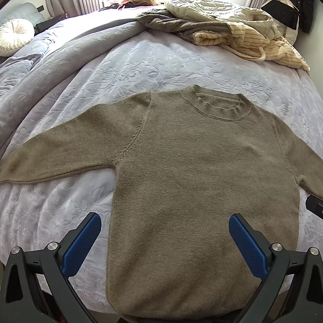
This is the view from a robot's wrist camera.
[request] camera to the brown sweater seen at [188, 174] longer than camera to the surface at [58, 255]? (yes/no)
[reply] Yes.
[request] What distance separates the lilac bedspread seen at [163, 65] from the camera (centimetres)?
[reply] 37.3 cm.
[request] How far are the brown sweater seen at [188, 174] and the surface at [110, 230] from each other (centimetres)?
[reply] 17.0 cm.
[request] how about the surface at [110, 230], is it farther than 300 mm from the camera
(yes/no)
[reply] No.
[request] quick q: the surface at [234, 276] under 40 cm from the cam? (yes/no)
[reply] Yes.
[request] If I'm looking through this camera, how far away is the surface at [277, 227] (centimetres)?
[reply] 22.0 cm.
